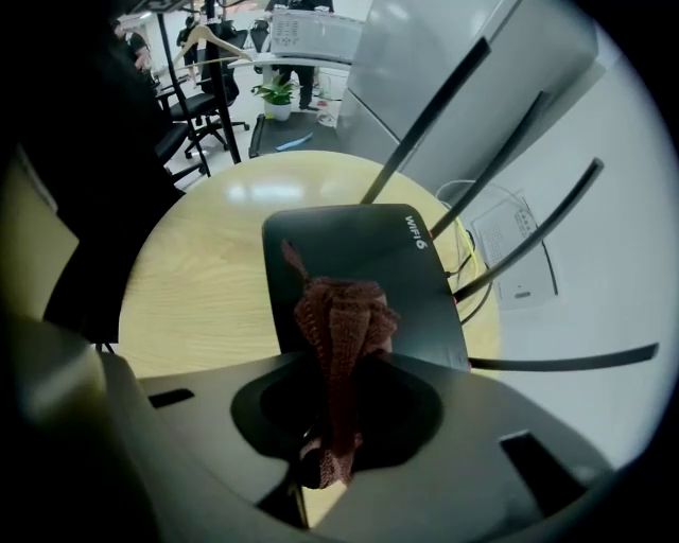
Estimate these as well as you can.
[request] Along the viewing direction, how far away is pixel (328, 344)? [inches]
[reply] Depth: 3.4 inches.
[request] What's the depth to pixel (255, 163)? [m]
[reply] Roughly 0.213 meters.
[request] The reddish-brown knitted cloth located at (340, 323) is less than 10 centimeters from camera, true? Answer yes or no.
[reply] Yes.
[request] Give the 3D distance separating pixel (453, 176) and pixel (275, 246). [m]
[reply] Around 0.821 meters, point to point.
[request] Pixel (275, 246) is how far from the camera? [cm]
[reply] 13.3 centimeters, roughly.
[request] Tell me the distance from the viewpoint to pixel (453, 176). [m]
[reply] Looks like 0.575 meters.
